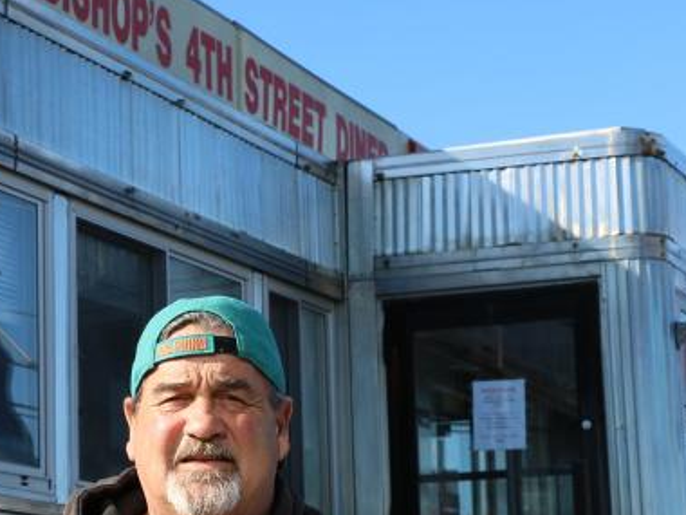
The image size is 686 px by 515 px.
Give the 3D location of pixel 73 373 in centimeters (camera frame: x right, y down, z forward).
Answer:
(-101, 43, 786)

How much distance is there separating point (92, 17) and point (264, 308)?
2536 millimetres

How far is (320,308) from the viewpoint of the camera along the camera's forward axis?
10162 millimetres

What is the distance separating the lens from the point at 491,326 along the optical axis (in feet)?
33.6

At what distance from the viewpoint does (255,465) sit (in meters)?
3.10

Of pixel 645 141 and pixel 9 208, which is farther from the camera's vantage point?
pixel 645 141

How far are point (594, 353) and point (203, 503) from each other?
23.4ft

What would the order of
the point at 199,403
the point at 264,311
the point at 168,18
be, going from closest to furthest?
the point at 199,403 → the point at 264,311 → the point at 168,18

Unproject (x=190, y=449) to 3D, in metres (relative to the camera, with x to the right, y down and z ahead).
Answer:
(-0.22, 0.28, 3.09)

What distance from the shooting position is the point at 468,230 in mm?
10261

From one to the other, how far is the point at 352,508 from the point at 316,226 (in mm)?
1357

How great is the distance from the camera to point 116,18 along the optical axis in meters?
11.5

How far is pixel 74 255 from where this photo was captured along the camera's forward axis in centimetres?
797

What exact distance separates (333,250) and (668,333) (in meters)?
1.64

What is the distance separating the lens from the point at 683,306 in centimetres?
1030

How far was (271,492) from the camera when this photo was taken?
3172 mm

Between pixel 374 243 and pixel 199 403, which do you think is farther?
pixel 374 243

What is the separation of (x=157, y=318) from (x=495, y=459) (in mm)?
7062

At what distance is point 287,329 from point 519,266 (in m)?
1.17

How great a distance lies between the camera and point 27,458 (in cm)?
754

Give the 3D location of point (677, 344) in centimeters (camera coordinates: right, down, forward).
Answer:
(158, 41, 1005)

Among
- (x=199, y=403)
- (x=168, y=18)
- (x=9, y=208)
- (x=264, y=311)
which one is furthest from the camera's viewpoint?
(x=168, y=18)

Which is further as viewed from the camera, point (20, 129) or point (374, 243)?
point (374, 243)
